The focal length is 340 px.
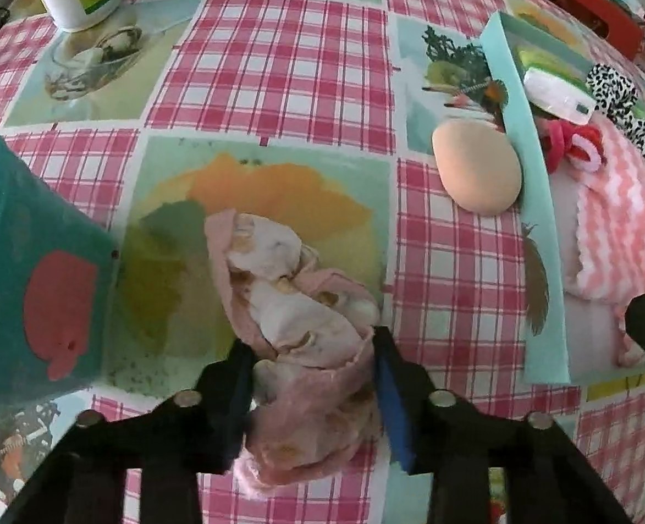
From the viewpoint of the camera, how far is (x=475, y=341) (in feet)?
0.450

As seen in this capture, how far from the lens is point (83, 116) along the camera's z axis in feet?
0.443

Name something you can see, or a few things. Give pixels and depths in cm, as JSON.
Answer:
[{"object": "crumpled cloth", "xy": [302, 312], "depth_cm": 10.2}]

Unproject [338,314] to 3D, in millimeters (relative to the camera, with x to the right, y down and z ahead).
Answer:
(5, 17, 105)

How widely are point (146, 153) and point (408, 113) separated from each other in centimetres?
13.1

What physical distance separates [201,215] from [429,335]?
107mm

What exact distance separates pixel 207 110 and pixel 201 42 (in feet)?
0.184

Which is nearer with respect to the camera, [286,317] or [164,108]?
[286,317]

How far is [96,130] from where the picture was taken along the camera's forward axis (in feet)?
0.440

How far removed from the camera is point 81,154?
0.428 ft

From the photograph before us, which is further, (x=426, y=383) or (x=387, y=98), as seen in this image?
(x=387, y=98)

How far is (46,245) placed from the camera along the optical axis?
7.3 centimetres

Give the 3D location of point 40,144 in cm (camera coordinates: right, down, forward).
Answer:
(-15.3, -6.3, 12.8)

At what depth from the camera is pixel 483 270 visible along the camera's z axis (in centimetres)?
14.4

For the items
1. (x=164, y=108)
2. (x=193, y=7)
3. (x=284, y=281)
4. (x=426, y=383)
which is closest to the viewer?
(x=426, y=383)

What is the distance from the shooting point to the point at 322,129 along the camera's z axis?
0.149 m

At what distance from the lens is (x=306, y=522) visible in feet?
0.358

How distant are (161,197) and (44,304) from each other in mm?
72
